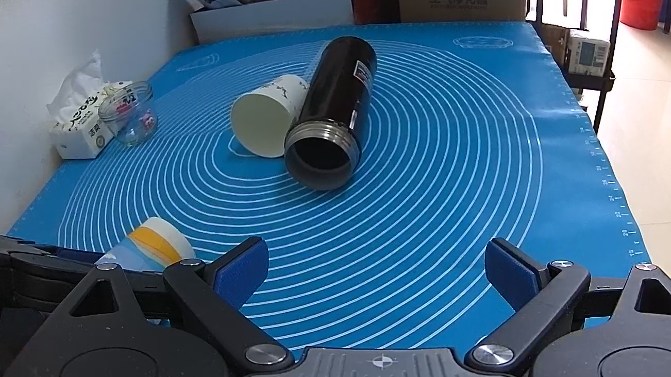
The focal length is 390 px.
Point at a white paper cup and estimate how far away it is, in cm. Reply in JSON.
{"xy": [262, 116], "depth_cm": 34.1}
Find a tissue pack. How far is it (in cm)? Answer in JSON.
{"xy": [81, 137], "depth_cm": 38.2}
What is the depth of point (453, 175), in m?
0.316
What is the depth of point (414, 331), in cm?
21.1
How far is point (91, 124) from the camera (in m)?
0.395
